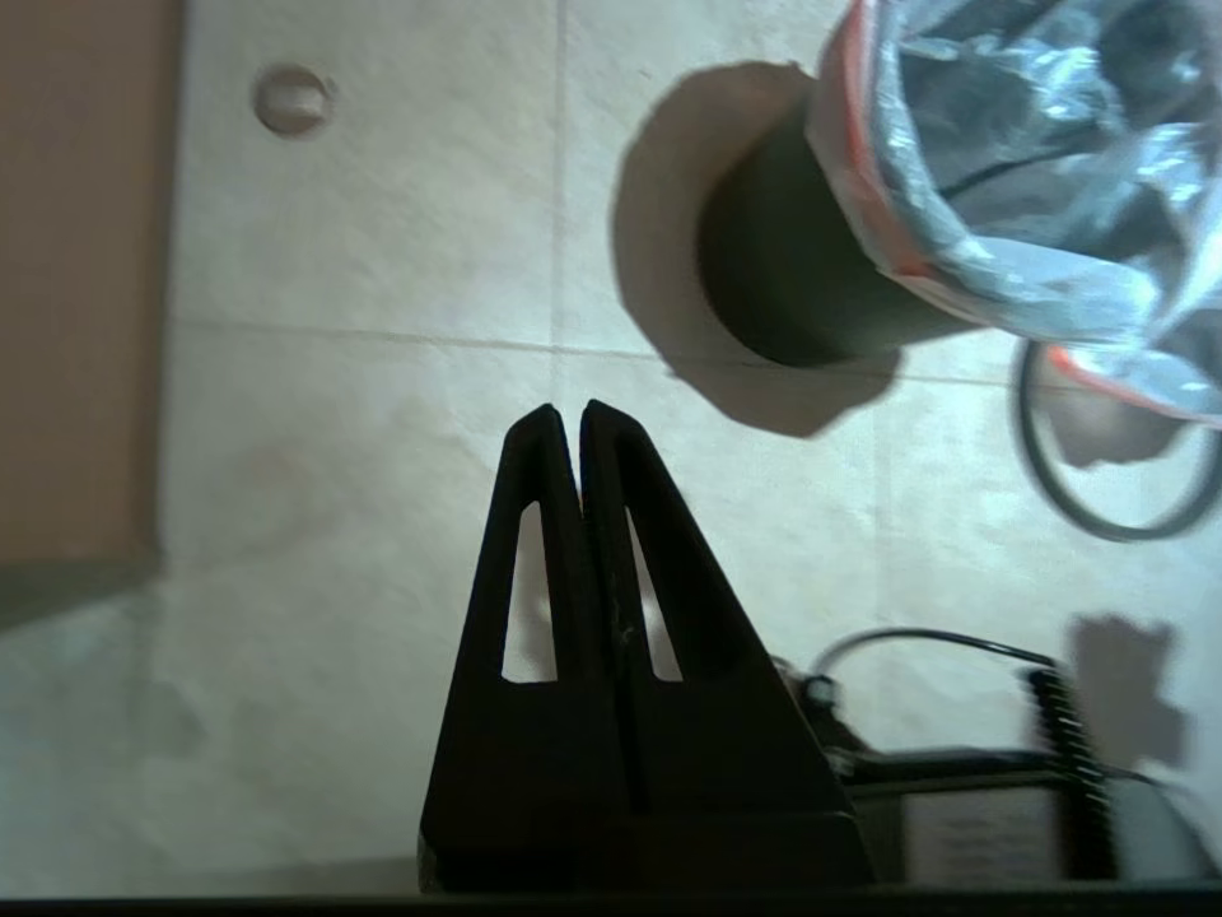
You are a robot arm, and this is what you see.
Tell me which of the round floor drain and the trash bag at (1054, 142) is more distant from the lens. Answer in a sentence.
Answer: The farther one is the round floor drain.
gripper aperture needed for the round floor drain? Tell me briefly.
Answer: 6.1 cm
